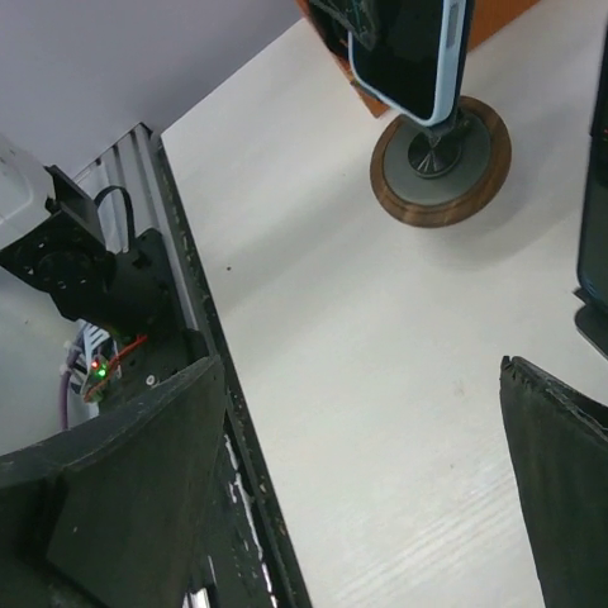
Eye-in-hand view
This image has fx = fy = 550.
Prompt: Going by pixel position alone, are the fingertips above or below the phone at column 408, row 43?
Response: below

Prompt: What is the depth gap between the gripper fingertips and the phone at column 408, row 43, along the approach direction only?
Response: roughly 18.4 cm

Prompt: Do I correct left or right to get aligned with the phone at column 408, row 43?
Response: right

